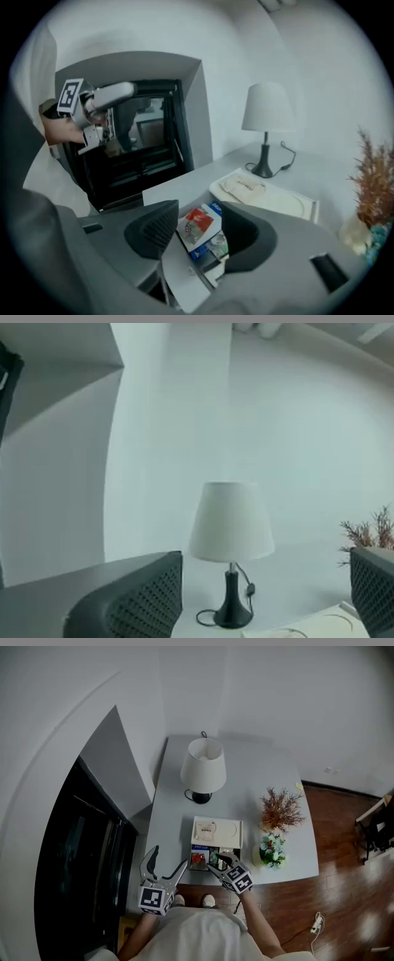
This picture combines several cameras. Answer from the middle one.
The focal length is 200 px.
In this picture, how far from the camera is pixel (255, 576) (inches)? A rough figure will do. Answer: 28
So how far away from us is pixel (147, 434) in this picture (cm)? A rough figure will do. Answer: 87
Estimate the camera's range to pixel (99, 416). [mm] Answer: 402
